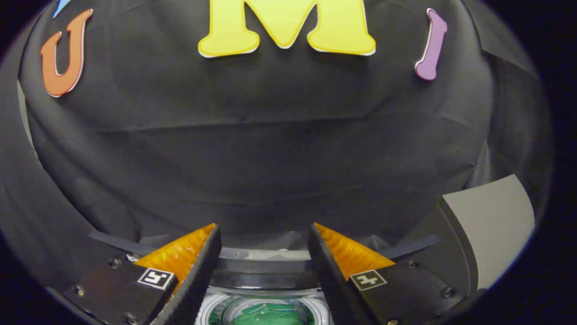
What depth would a depth sensor at the camera report for pixel [363, 159] (m)? Answer: 0.553
Has pixel [170, 247] got more than 0.2 meters of space between it and the camera? Answer: No.
What depth does the camera see pixel [206, 30] at (m)? Answer: 0.262
